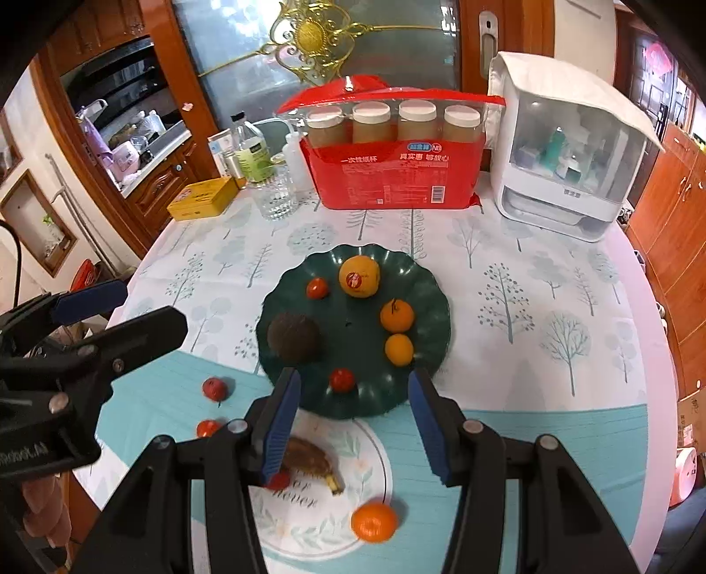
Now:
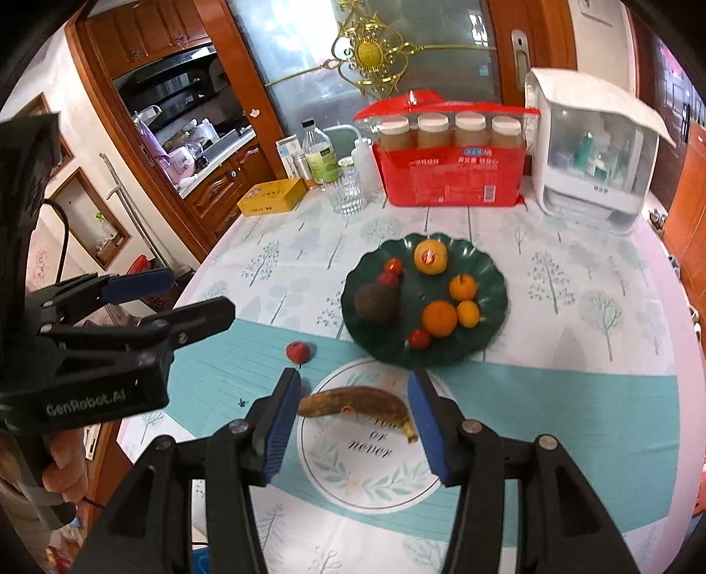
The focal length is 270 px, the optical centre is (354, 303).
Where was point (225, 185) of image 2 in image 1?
[169, 180]
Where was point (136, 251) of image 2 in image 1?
[82, 255]
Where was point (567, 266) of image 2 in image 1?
[527, 282]
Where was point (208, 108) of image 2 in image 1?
[160, 98]
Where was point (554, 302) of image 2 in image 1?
[509, 328]
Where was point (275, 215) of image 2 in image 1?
[203, 220]
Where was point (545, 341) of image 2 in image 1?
[495, 377]
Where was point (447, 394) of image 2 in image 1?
[377, 446]
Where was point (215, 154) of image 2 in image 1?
[160, 147]
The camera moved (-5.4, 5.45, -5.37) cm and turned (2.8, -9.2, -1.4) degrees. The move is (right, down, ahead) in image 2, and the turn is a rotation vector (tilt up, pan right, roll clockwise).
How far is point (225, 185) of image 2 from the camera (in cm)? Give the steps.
Match in image 1: (169, 180)
Lens distortion: too large to triangulate
Depth ≈ 144.9 cm
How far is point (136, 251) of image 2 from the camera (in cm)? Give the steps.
Match in image 1: (82, 255)
Lens distortion: too large to triangulate
Depth ≈ 123.7 cm
